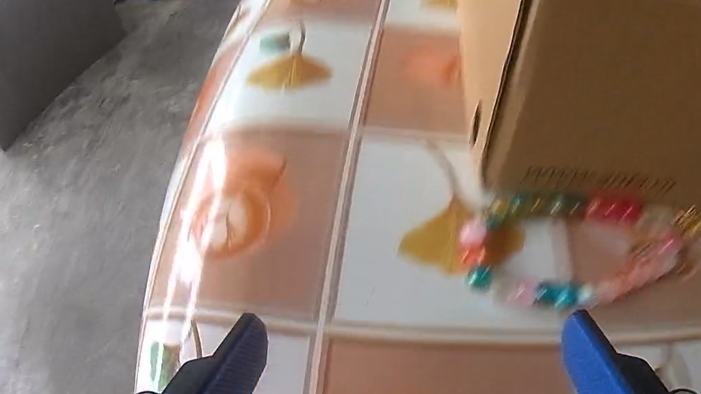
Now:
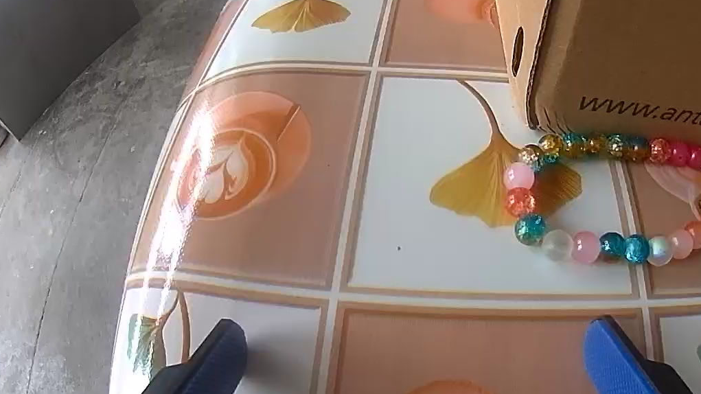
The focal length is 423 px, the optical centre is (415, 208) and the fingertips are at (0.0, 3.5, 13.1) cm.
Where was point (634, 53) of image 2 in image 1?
[573, 133]
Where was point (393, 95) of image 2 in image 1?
[370, 155]
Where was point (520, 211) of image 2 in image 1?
[472, 262]
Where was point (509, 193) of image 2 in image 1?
[464, 247]
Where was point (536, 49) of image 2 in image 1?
[488, 131]
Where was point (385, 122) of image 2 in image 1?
[362, 180]
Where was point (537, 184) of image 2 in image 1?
[487, 239]
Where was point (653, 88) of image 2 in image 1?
[590, 160]
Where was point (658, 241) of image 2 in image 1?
[587, 289]
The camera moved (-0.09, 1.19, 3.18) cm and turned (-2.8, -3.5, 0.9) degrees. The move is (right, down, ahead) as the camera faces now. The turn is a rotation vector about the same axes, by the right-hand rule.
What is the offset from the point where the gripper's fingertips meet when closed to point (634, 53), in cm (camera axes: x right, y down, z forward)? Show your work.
Same point in image 1: (573, 133)
Lens distortion: too large to triangulate
Estimated depth ≈ 11.3 cm
Right of the camera ≈ 6.8 cm
Down from the camera ≈ -4.8 cm
From the fingertips = (right, down, depth) - fingertips = (6.8, -4.8, 11.3) - (0.0, 3.5, 13.1) = (6.8, -8.3, -1.8) cm
Between the fingers? no
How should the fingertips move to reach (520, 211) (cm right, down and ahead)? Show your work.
Same point in image 1: (472, 262)
Lens distortion: small
With the camera's turn undone = (472, 262) rotated by (2.8, 3.5, -0.9) degrees = (499, 240)
Disparity in y = 240 - 211 = 29 px
Pixels from centre = 240 - 208 = 32 px
Depth = (focal length · move down - pixels from centre · move ahead) / disparity = (423 · 1.19 - 32 · 3.18) / 29 = (503.37 - 101.76) / 29 = 401.61 / 29 = 13.8 cm
Right of the camera = (x - centre x) · depth / focal length = (520 - 415) · 13.8 / 423 = 3.4 cm
Down from the camera = (y - centre y) · depth / focal length = (211 - 208) · 13.8 / 423 = 0.1 cm
From the fingertips = (right, down, depth) - fingertips = (3.4, 0.1, 13.8) - (0.0, 3.5, 13.1) = (3.4, -3.4, 0.7) cm
Between the fingers? no
